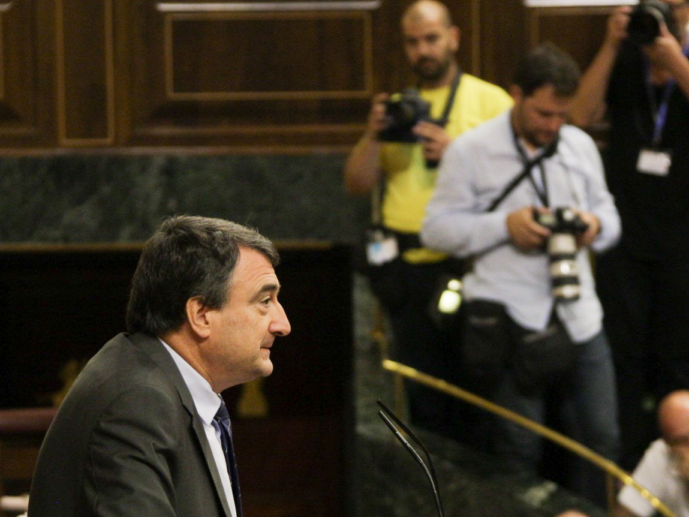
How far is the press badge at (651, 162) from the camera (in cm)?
1046.1
